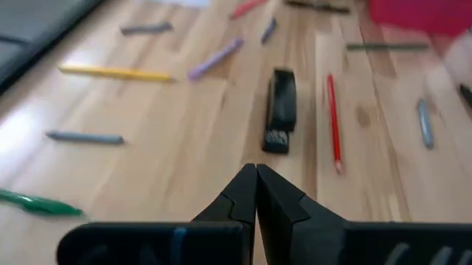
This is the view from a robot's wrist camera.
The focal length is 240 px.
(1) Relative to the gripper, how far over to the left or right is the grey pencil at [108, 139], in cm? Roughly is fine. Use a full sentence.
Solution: The lateral move that lines the hand up with the grey pencil at [108, 139] is 16 cm left.
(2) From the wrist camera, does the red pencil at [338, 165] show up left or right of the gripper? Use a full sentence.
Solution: Relative to the end effector, the red pencil at [338, 165] falls on the right.
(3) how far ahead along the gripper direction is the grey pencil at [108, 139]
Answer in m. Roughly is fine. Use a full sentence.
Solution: In the pointing direction, the distance still to close between the jaws and the grey pencil at [108, 139] is 0.17 m.
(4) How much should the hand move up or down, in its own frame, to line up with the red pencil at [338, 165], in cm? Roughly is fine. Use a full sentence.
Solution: For the arm to point straight at the red pencil at [338, 165], its up/down shift in the gripper's frame is 7 cm down.
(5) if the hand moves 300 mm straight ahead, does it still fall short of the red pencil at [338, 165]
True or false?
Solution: false
